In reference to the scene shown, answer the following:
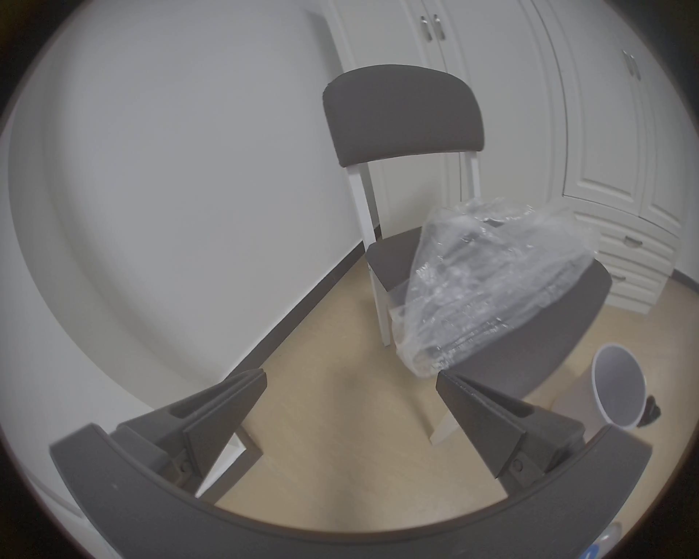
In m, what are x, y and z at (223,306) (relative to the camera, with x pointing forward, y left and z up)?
(0.583, 0.440, -0.093)

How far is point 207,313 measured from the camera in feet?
1.77

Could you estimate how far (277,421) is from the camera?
523 mm

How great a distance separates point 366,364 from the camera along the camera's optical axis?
64.1 cm

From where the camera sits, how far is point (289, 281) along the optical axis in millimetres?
811

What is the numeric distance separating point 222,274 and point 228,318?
0.16 m

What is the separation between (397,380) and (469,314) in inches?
19.55

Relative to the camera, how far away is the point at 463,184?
0.61m

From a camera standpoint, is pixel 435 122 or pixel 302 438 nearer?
pixel 435 122

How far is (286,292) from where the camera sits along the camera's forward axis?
80.4cm

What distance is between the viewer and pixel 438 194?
0.69 m

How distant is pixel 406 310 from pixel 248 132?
773 millimetres

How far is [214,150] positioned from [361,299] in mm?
854

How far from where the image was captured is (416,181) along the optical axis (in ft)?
2.32

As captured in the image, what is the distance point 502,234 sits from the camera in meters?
0.21

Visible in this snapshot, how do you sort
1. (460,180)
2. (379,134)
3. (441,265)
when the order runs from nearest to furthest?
(441,265) → (379,134) → (460,180)

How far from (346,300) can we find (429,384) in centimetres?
54.5

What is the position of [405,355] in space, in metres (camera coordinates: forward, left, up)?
(0.162, -0.052, -0.068)

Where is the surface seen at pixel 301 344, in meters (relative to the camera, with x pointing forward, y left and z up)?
(0.779, 0.203, -0.276)

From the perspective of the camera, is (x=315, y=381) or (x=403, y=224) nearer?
(x=315, y=381)

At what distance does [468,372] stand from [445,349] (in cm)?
3.3

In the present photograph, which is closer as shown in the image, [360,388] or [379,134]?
[379,134]

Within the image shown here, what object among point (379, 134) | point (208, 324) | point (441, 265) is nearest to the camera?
point (441, 265)
